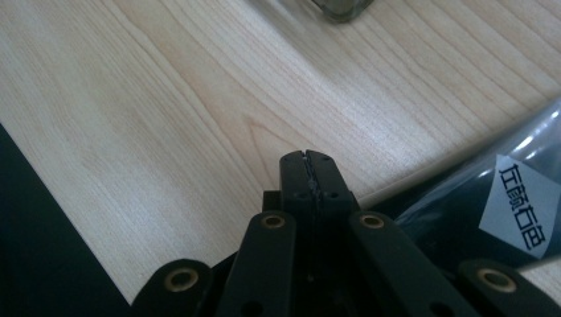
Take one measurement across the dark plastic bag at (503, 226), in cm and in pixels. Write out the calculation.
Physical size: about 4.0 cm
Edge pixels: (466, 160), (525, 265)
Apparent size = sqrt((525 - 466)^2 + (265 - 160)^2) = 120 px
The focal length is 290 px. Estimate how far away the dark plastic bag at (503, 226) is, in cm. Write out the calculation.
Distance = focal length * physical size / apparent size = 290 * 4.0 / 120 = 9.7 cm
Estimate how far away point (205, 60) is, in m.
0.143
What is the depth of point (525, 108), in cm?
12.4
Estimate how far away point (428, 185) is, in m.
0.092
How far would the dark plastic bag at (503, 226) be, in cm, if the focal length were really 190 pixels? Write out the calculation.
Distance = focal length * physical size / apparent size = 190 * 4.0 / 120 = 6.3 cm
